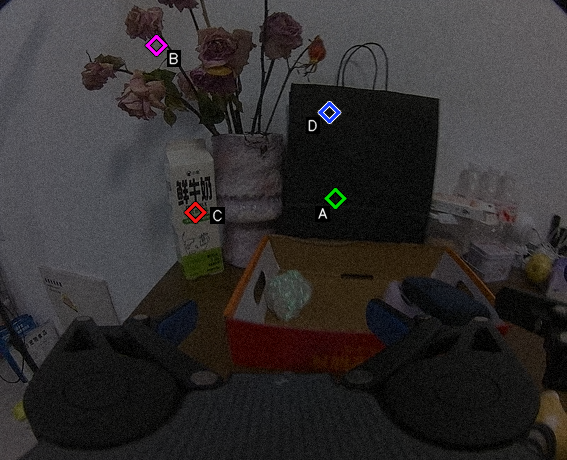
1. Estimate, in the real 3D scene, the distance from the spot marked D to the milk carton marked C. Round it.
Close to 27 centimeters.
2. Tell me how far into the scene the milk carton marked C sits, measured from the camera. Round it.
41 centimeters, roughly.
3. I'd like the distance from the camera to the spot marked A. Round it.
It's about 43 centimeters away.
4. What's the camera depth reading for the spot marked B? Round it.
44 centimeters.
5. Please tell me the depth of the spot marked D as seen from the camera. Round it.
That's 39 centimeters.
